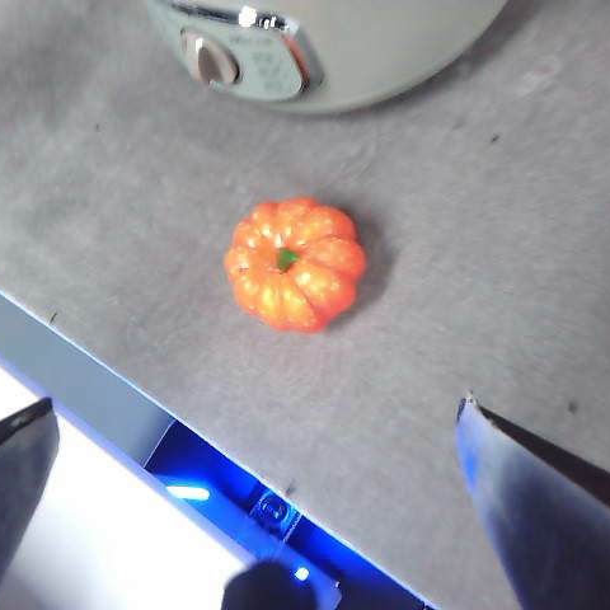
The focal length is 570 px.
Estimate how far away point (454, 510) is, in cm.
31.2
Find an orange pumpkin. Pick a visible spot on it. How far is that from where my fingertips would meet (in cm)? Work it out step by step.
Where the fingertips would meet: at (258, 414), depth ~ 13.4 cm
Orange pumpkin: at (295, 257), depth ~ 32.7 cm
Forward = object depth - fingertip depth = 32.7 - 13.4 = 19.3 cm
Right of the fingertips ~ 2.1 cm
Down from the fingertips ~ -5.2 cm
Distance = sqrt(forward**2 + right**2 + down**2) = sqrt(19.3**2 + 2.1**2 + (-5.2)**2) = 20.1 cm
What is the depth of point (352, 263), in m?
0.324
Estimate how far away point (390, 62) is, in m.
0.327
